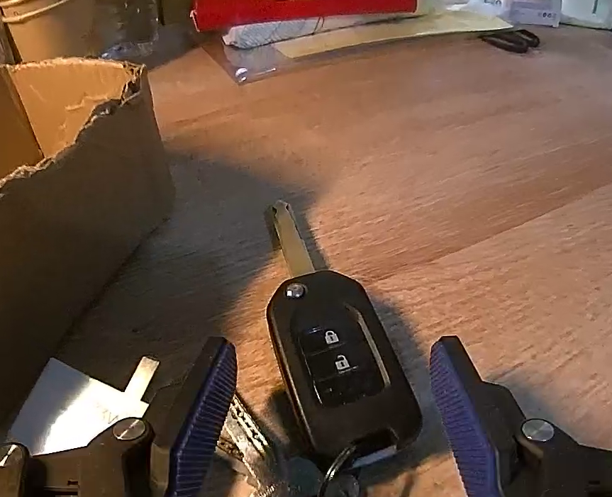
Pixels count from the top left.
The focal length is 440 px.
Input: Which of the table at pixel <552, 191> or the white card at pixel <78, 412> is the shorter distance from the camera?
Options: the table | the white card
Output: the white card
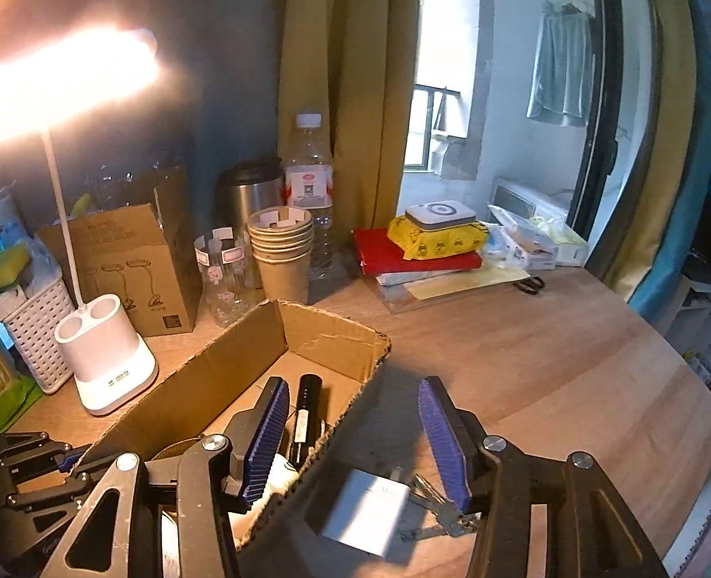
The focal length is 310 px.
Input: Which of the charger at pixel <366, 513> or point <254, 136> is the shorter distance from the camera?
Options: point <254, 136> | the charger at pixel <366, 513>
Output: the charger at pixel <366, 513>
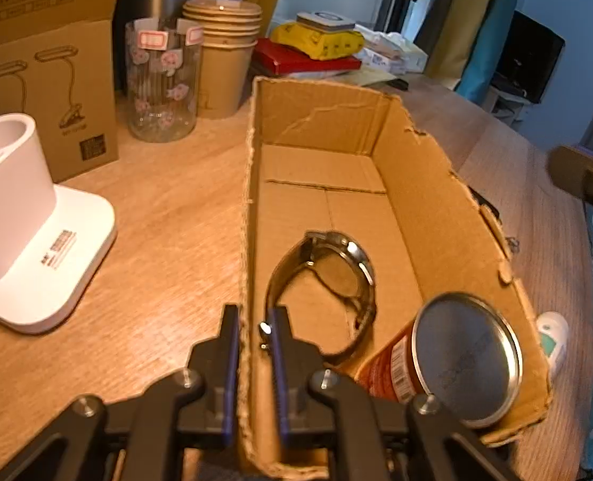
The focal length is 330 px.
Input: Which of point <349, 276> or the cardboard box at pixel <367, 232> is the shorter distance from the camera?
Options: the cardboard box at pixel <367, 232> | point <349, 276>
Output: point <349, 276>
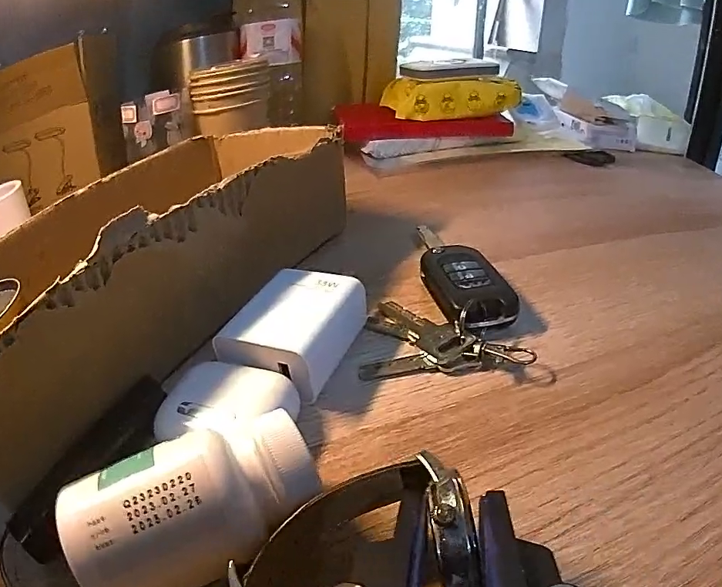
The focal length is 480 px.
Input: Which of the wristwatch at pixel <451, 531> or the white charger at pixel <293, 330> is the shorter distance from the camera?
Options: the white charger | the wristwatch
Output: the wristwatch
